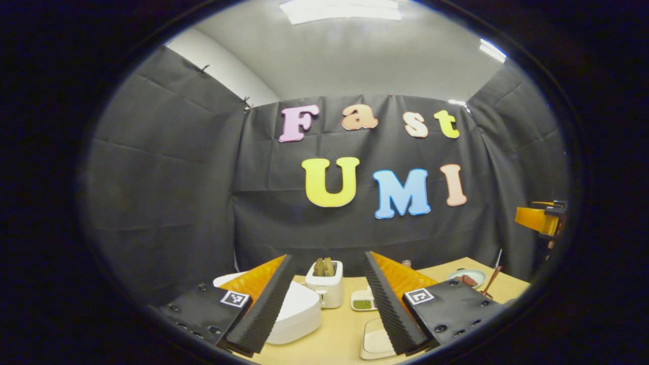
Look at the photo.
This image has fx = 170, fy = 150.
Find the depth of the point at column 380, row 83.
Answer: 2214 mm.
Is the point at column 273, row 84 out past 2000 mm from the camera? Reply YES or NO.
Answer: YES.
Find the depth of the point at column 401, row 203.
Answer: 881 mm.
